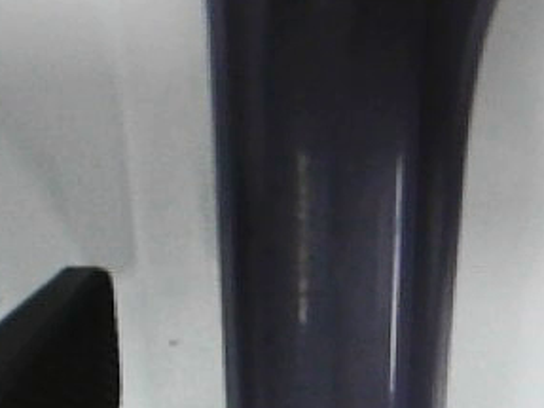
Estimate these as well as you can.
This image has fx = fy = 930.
**Question:** How far back from the lens is the dustpan at pixel (x=326, y=147)? In centimetres, please.
**Answer:** Approximately 13.2 cm.

**Question:** From the viewpoint of this shot, is pixel (x=16, y=112) under 20 cm away? Answer yes or no.
**Answer:** Yes.

**Question:** From where this photo was taken, how far away is pixel (x=205, y=141)? In centimetres, please.
**Answer:** Approximately 13.0 cm.

**Question:** the depth at pixel (x=317, y=306)? In centimetres, please.
**Answer:** Approximately 14.4 cm.

**Question:** Pixel (x=230, y=120) closer than 6 cm to the lens? Answer yes or no.
**Answer:** No.

**Question:** What is the direct line distance between pixel (x=461, y=211) and the dustpan at pixel (x=326, y=147)? In centimetres, please.
**Answer:** Approximately 2.3 cm.

**Question:** Pixel (x=450, y=99) and pixel (x=42, y=357): which of them is farther from the lens?
**Answer:** Pixel (x=450, y=99).

**Question:** How much distance separates the camera from pixel (x=461, y=211)? In centimetres, please.
**Answer:** Approximately 13.8 cm.

